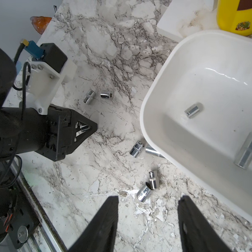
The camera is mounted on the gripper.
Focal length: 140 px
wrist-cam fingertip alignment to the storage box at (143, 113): left 0.1 in, up 0.6 in
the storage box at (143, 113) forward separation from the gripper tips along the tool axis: 4.6 in
